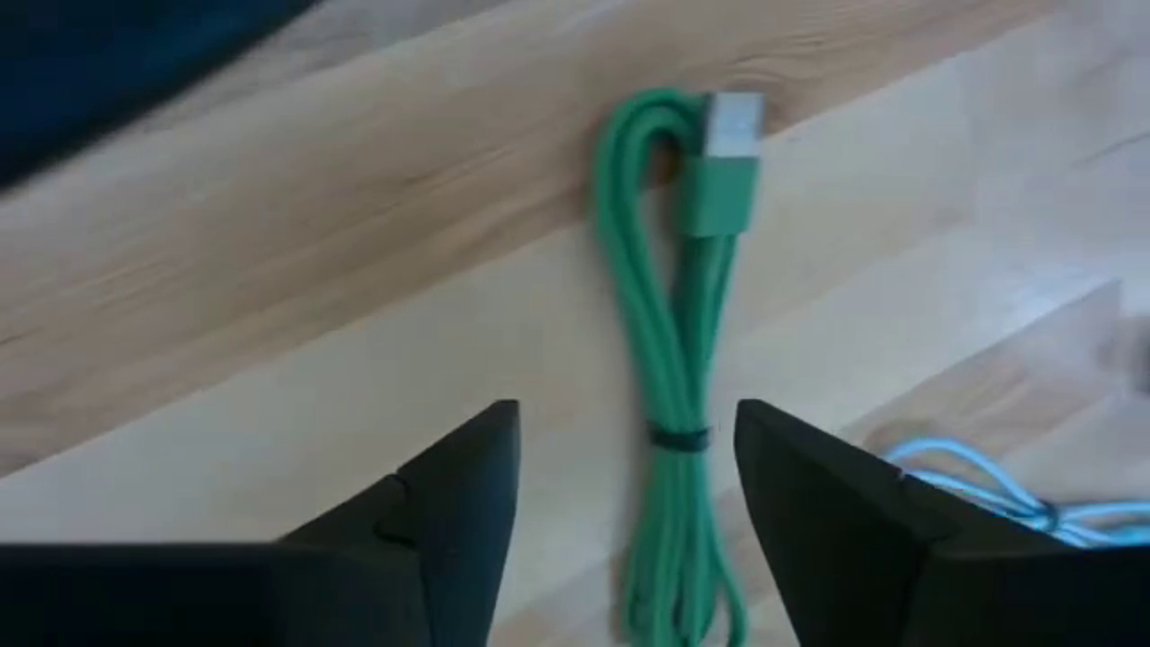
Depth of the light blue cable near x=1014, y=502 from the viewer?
205 millimetres

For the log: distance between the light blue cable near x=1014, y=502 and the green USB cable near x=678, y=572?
139 millimetres

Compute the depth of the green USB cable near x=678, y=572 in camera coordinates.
153 millimetres

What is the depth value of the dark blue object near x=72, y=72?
91 millimetres

